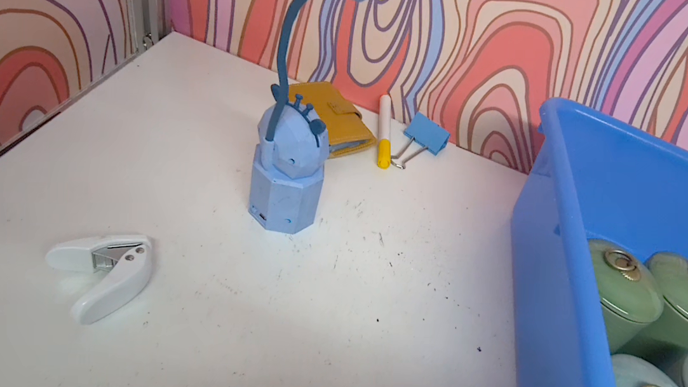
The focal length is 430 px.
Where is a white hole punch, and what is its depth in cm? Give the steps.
Pixel: (120, 254)
Edge pixels: (92, 237), (124, 304)
Size in pixels = sqrt((124 - 92)**2 + (304 - 237)**2) = 74 px
Actual size ~ 4.9 cm
Distance = focal length * actual size / size in pixels = 430 * 4.9 / 74 = 28.5 cm
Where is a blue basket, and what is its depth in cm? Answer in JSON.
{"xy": [615, 185], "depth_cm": 48.4}
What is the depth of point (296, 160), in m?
0.327
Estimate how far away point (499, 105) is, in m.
0.569
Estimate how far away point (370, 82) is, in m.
0.568
